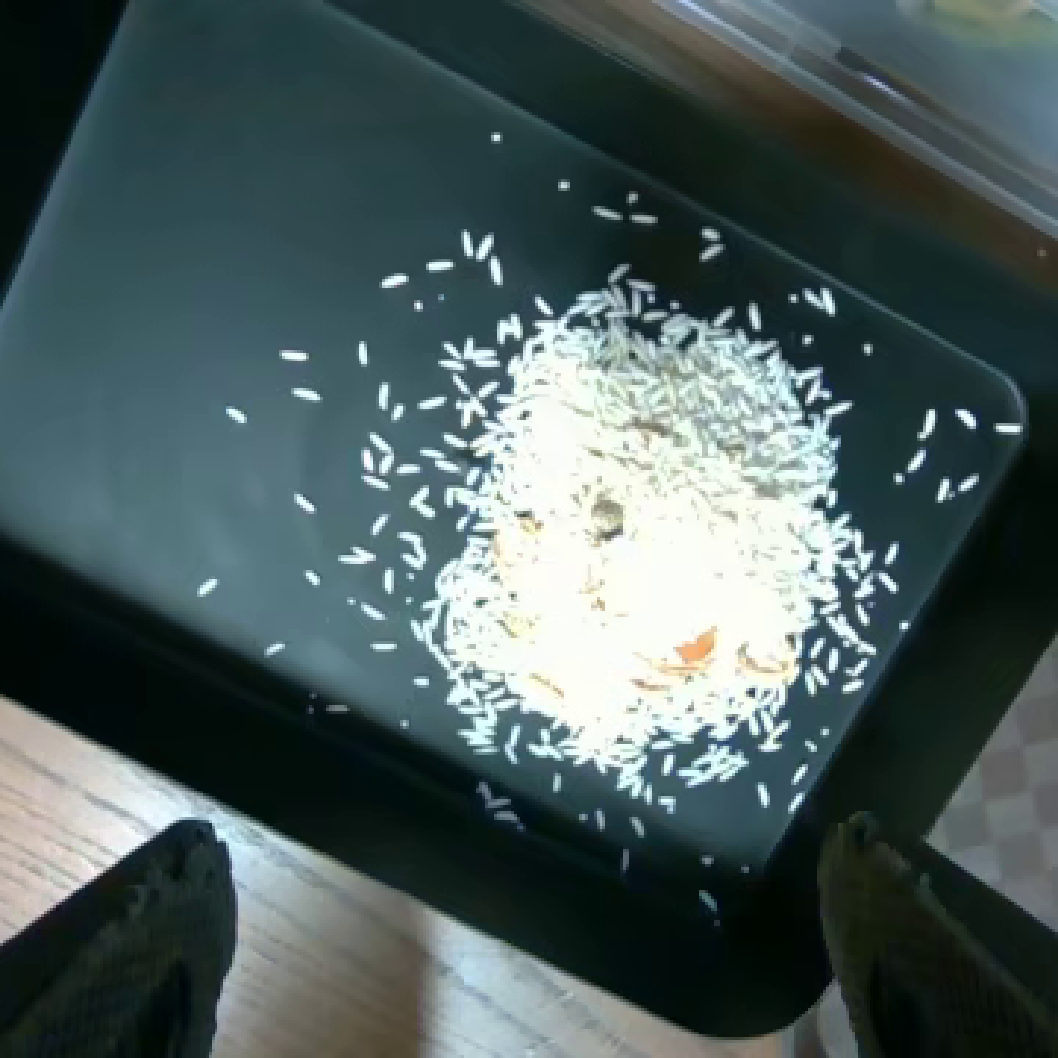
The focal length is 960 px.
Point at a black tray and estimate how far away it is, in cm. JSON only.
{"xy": [148, 224], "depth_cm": 23.9}
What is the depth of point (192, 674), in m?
0.256
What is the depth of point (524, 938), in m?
0.226
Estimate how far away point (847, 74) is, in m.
0.226
